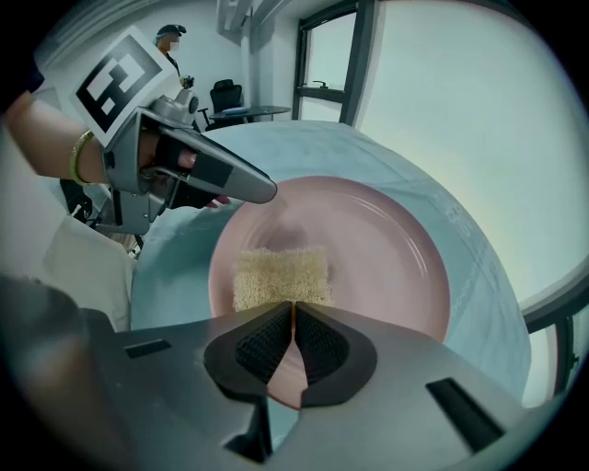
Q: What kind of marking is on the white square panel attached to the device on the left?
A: A black-and-white blocky marker pattern
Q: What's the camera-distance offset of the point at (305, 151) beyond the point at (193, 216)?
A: 14.3cm.
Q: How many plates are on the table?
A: One
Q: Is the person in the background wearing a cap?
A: Yes, the person in the background is wearing a dark cap.
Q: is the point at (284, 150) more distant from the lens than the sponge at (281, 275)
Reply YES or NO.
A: YES.
